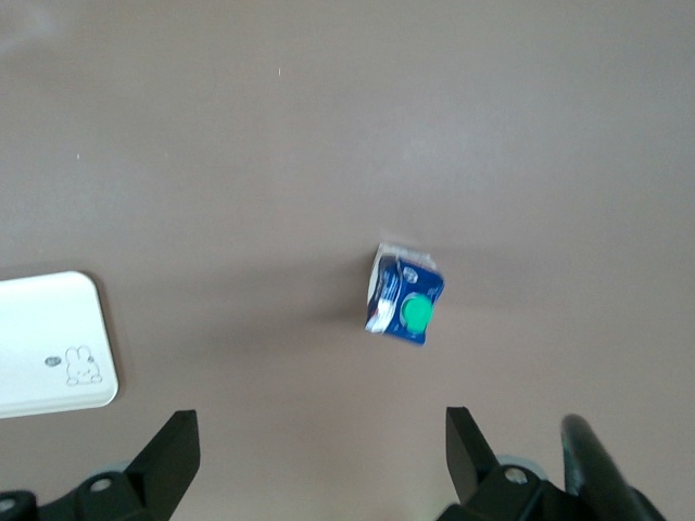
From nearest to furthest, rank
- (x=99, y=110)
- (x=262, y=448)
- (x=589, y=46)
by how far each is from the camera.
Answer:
(x=589, y=46) < (x=99, y=110) < (x=262, y=448)

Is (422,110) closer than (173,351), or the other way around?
(422,110)

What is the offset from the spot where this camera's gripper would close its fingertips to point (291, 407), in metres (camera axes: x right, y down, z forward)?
(-0.082, 0.170, 0.499)

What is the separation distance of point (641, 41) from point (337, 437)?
717 mm

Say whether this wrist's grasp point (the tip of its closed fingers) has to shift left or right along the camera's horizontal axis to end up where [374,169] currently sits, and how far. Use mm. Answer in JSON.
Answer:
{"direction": "right", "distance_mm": 45}

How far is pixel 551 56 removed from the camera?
569 millimetres

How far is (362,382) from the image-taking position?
2.137 ft

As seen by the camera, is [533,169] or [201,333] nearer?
[533,169]

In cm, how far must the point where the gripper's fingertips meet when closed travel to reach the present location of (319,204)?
47.5

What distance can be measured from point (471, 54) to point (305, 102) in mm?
239

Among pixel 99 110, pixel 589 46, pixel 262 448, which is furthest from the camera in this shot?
pixel 262 448

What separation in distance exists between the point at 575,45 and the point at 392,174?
0.30m

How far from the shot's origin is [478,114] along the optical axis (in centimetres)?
58.5

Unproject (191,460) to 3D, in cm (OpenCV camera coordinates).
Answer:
(-5.5, 6.9, 14.6)

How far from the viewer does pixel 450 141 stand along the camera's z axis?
23.33 inches

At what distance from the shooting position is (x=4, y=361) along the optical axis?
2.191ft

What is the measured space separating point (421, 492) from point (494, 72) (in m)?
0.65

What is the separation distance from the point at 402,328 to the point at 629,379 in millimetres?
433

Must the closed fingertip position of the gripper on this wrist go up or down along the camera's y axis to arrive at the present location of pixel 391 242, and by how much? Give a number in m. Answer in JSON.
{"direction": "up", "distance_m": 0.089}

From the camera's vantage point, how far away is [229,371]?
65.9 cm

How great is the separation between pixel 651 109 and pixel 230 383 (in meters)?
0.73

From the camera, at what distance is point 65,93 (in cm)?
60.9

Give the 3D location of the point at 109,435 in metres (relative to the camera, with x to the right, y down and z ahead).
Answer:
(-0.397, 0.286, 0.686)

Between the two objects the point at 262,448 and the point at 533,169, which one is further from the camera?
the point at 262,448

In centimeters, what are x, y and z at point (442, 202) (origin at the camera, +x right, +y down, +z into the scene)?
(13.3, -8.6, 60.6)

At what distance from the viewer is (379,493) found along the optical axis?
67.9 cm

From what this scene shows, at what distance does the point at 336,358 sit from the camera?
648 millimetres
